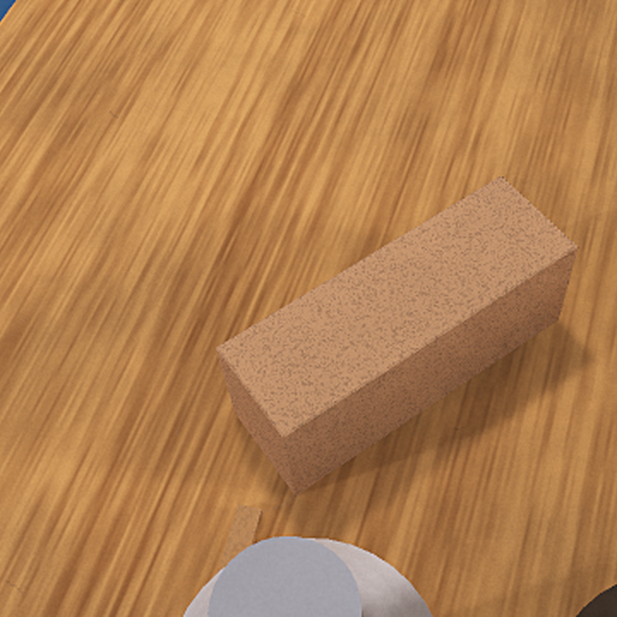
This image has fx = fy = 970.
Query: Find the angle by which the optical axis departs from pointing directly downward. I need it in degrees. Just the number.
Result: 33
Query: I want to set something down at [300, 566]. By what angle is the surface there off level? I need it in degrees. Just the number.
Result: 0
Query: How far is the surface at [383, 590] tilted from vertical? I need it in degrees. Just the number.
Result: 31
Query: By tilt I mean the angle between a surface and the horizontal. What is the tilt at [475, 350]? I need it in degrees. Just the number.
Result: 90
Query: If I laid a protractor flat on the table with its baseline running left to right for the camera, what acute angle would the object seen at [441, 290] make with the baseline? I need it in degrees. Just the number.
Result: 34
